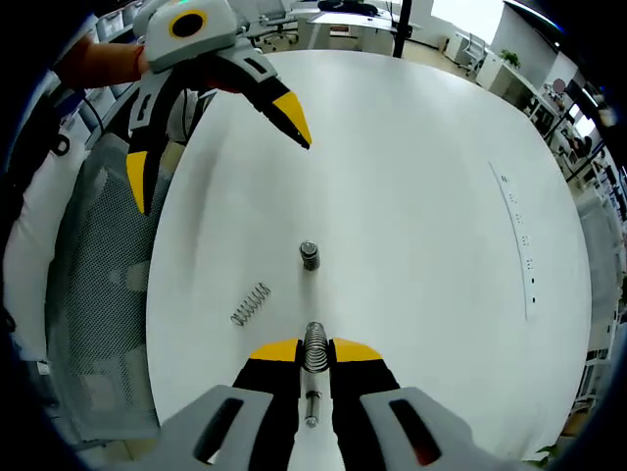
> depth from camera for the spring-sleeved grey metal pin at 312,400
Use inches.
6.4 in
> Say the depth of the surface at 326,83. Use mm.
335 mm
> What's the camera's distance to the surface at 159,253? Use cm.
22.4 cm
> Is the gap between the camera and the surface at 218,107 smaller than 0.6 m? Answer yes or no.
yes
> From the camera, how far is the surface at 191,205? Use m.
0.246 m
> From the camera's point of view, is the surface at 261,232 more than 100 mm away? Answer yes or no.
yes
